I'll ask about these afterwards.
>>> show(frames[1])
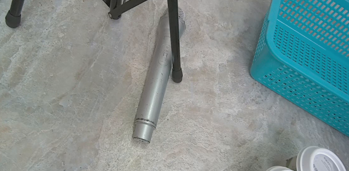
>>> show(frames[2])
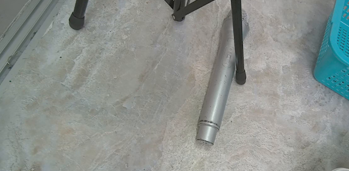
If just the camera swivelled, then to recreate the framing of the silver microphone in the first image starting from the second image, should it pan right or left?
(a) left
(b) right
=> b
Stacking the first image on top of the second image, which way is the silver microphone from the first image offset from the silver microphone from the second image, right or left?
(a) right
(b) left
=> b
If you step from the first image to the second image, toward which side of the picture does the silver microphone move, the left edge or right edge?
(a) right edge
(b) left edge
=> a
